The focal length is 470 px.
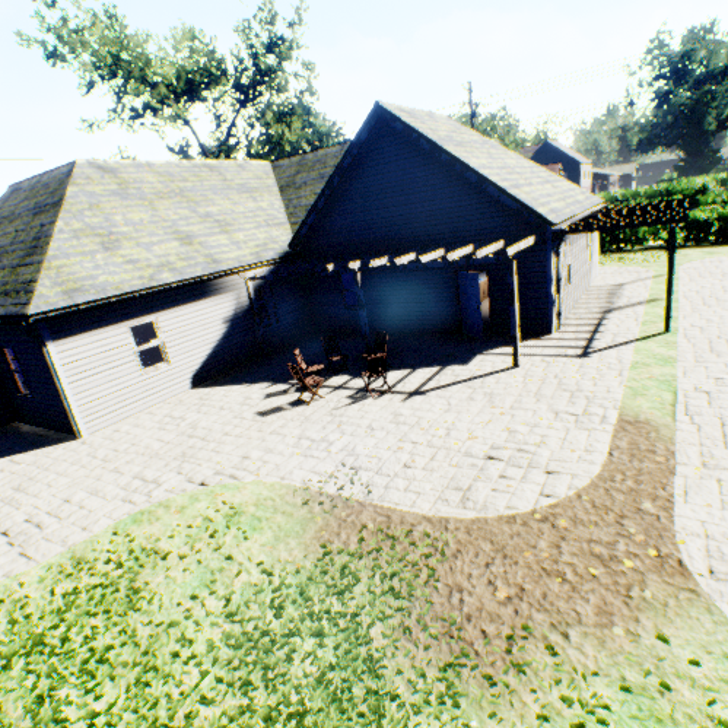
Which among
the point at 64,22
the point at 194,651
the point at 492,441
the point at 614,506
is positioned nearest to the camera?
the point at 194,651

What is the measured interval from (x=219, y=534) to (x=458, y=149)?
1359 cm

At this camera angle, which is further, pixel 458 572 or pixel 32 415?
pixel 32 415

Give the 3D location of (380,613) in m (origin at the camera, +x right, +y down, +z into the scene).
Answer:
(0.20, 3.01, 5.58)

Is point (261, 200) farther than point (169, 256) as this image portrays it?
Yes

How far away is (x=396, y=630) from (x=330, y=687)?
0.94 m

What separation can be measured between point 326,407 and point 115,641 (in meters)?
6.98

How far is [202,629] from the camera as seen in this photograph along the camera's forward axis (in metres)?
5.72

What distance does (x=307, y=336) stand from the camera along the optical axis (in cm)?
2015

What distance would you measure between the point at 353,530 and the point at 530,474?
3.11 m

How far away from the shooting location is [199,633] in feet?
18.9

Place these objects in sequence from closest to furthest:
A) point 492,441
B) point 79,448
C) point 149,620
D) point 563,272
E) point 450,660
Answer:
point 450,660 < point 149,620 < point 492,441 < point 79,448 < point 563,272

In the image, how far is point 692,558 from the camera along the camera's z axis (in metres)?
5.57

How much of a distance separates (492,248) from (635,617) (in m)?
10.0

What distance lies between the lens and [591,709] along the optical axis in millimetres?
4106

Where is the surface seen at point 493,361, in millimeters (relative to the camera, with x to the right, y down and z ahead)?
(3786, -86, 13458)

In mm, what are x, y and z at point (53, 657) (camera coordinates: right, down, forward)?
(-3814, 3607, 5790)

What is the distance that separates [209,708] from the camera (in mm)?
4802

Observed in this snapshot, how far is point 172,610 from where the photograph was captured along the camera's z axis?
6.20 metres

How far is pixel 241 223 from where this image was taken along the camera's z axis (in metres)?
18.9

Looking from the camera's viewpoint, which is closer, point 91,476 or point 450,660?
point 450,660

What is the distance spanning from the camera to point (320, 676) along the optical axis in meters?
4.88

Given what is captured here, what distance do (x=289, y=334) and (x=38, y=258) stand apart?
340 inches
